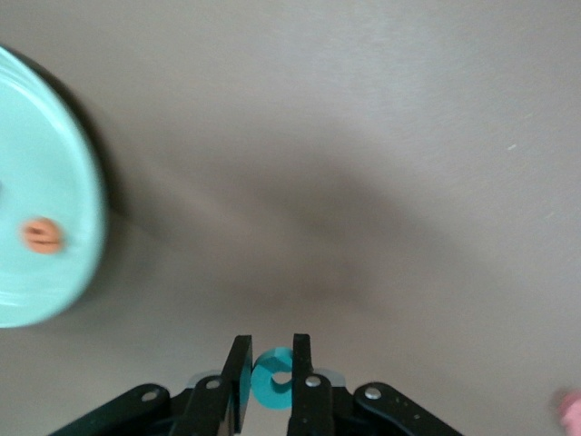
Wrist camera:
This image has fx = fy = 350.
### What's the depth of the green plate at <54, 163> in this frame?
approximately 23.3 cm

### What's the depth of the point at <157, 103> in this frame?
approximately 21.8 cm

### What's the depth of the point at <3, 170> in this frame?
approximately 24.0 cm

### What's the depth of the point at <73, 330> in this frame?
approximately 27.9 cm

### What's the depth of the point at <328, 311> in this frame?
approximately 24.5 cm

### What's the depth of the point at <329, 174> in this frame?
approximately 21.8 cm

